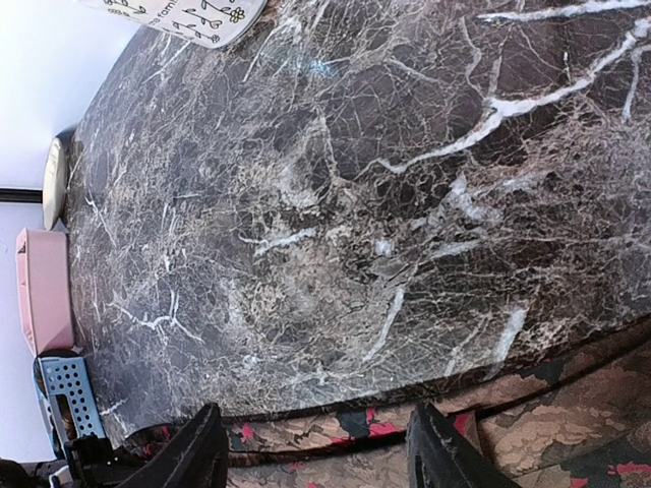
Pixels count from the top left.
The spot at pixel (106, 148) or the spot at pixel (261, 12), which one's closer? Use a full sentence.
Checking the spot at pixel (261, 12) against the spot at pixel (106, 148), the one with less depth is the spot at pixel (261, 12).

Guess how far the spot at pixel (506, 189) is from the lens. Use inches. Use a full sentence.
From where the picture was taken, the spot at pixel (506, 189) is about 4.8 inches away.

Please tell me whether the spot at pixel (274, 89) or the spot at pixel (361, 183) is farther from the camera. Use a full sentence.
Out of the spot at pixel (274, 89) and the spot at pixel (361, 183), the one further from the camera is the spot at pixel (274, 89).

distance from camera to the spot at pixel (485, 155)? Use inches. Use a full sentence.
Looking through the camera, the spot at pixel (485, 155) is about 4.9 inches away.

What is the depth value of the spot at pixel (48, 82)? Use inches. Use a full sentence.
Measured from the camera, the spot at pixel (48, 82) is 16.3 inches away.

What's the spatial distance between the spot at pixel (506, 189) and the spot at pixel (361, 183)? Use inches. Use a full sentence.
The spot at pixel (506, 189) and the spot at pixel (361, 183) are 2.6 inches apart.

